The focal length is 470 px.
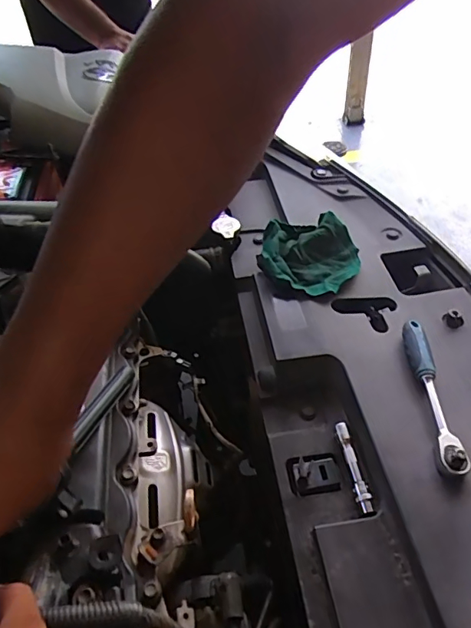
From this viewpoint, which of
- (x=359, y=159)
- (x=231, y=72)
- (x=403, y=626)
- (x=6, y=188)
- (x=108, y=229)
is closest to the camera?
(x=231, y=72)

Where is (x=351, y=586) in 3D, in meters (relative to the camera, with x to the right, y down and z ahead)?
(0.095, 0.222, 0.387)

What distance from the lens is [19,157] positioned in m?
0.723

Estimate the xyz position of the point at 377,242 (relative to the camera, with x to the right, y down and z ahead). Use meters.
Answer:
(0.211, -0.106, 0.702)

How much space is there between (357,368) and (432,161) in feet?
5.967

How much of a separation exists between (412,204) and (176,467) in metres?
1.799

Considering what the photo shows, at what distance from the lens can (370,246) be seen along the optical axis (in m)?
0.698

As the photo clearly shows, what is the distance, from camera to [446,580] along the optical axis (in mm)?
373

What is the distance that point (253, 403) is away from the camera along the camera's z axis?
72.1 cm

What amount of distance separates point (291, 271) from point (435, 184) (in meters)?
1.665

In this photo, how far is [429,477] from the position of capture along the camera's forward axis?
1.417 feet

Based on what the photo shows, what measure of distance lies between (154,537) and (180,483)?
133mm

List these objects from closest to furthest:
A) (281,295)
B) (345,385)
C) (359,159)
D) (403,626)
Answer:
(403,626) < (345,385) < (281,295) < (359,159)

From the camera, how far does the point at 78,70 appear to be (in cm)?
80.0

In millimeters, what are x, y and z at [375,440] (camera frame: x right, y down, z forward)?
(138, 124, 467)

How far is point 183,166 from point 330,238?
43.4 centimetres

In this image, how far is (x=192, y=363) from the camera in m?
0.698

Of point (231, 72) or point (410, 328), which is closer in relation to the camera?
point (231, 72)

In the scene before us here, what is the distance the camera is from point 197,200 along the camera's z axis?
26.0 centimetres

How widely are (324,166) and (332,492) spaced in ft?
1.829

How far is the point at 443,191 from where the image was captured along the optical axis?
6.519ft

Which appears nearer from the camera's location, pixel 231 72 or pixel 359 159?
pixel 231 72

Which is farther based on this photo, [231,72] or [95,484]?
[95,484]
